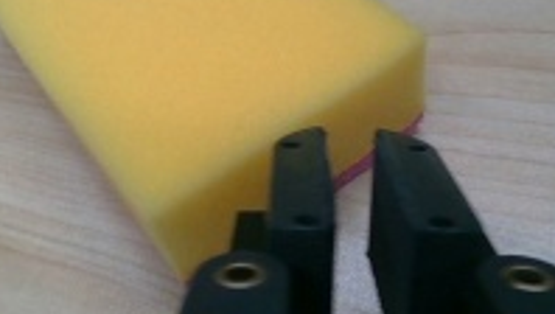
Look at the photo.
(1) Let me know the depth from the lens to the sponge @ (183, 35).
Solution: Estimated at 11.7cm.
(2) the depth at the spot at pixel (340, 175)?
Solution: Estimated at 12.7cm.
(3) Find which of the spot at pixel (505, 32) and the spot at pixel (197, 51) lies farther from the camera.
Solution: It would be the spot at pixel (505, 32).
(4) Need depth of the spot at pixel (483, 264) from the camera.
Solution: Approximately 7.2cm.
